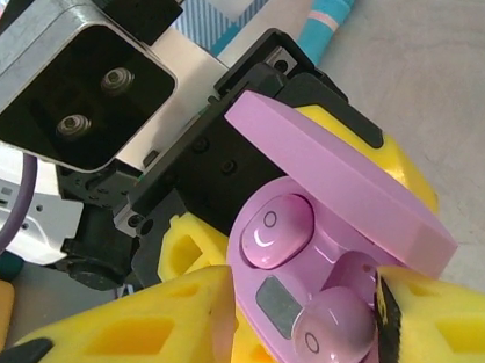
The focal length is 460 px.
<question>In the eye-in-hand camera, how far vertically is the purple earbud located at (334, 327) from the gripper's approach line? Report lengths in meters.</question>
<answer>down 0.001</answer>
<question>In the eye-in-hand camera, how far vertically is the pink case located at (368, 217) from the gripper's approach line? Report lengths in meters.</question>
<answer>up 0.021</answer>
<question>Test item: indicate whether the pink case is located left or right of the gripper.</question>
<answer>right</answer>
<question>Where does the purple earbud located at (334, 327) sit laterally compared with the fingertips? Report lengths in meters.</question>
<answer>right 0.006</answer>
